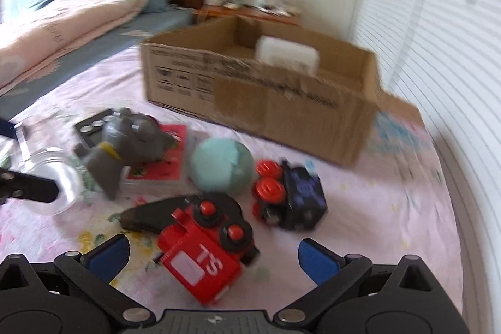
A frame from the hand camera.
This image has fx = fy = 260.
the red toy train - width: 0.049 meters
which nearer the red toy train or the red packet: the red toy train
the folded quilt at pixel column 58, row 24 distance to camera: 0.643 meters
